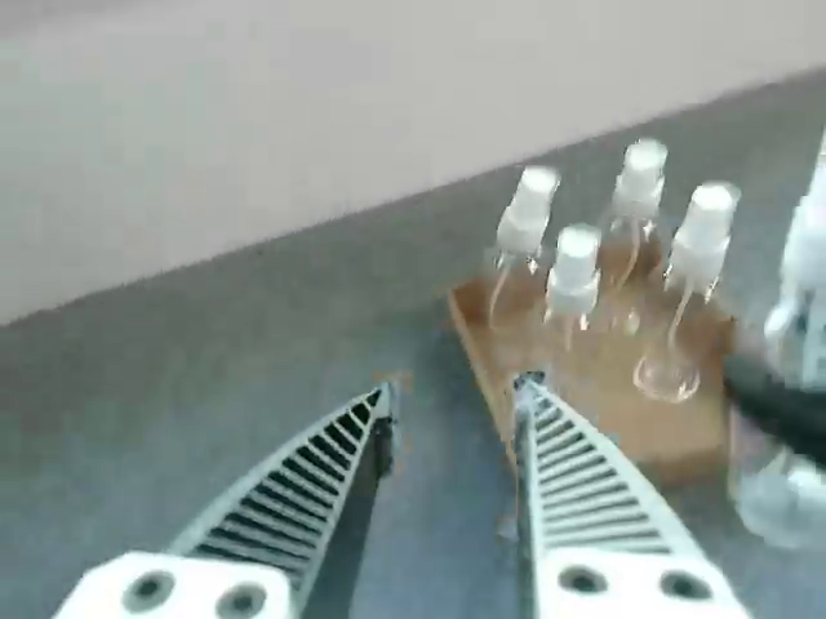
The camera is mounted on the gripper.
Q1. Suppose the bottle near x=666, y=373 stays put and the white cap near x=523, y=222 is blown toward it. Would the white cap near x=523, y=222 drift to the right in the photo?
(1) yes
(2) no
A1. 1

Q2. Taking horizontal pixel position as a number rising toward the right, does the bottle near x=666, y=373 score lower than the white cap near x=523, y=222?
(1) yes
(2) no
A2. 2

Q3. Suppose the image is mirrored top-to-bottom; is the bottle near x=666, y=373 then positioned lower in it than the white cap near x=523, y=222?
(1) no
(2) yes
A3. 1

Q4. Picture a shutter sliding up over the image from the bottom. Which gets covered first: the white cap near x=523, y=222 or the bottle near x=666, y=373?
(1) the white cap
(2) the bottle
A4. 2

